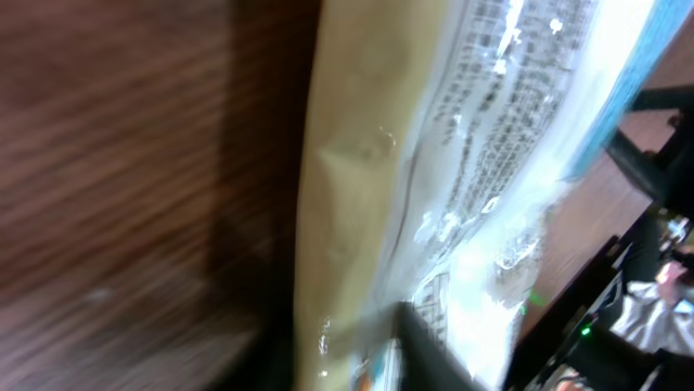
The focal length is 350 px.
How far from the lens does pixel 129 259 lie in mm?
66

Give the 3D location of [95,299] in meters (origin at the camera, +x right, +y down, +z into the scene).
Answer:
(-0.047, 0.019, 0.065)

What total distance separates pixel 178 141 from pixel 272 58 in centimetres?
2.3

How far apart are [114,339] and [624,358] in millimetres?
459

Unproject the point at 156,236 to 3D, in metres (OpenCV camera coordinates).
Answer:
(-0.036, 0.008, 0.067)

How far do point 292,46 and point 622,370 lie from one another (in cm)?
45.7

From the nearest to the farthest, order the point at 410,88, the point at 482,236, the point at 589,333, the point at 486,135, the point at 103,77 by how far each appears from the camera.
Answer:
the point at 103,77, the point at 410,88, the point at 486,135, the point at 482,236, the point at 589,333

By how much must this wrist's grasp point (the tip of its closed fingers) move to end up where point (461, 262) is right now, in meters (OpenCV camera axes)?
(0.038, -0.012, 0.019)

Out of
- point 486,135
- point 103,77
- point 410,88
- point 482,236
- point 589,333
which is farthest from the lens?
point 589,333

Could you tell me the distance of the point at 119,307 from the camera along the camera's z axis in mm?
69

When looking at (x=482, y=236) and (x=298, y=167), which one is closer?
(x=298, y=167)

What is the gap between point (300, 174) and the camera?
0.268 ft

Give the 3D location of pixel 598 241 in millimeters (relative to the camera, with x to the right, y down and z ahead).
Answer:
(284, 51, 395)

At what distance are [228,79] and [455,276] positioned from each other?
90 millimetres

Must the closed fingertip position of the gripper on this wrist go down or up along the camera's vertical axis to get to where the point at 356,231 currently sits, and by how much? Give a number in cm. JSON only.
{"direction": "up", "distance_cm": 2.6}

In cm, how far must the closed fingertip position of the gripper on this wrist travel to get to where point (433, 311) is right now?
3.3

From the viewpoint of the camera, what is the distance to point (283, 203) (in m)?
0.083

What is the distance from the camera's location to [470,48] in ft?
0.265

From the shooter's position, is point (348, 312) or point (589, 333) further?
point (589, 333)

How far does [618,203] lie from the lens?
0.364 meters

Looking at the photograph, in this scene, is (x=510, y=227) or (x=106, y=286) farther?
(x=510, y=227)

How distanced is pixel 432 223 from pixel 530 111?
4.5cm

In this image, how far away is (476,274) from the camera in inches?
4.81

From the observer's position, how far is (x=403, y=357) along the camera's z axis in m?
0.074

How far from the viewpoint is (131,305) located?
0.070 metres

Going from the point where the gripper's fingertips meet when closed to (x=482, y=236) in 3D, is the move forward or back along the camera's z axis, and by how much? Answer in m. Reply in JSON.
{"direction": "forward", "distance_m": 0.022}
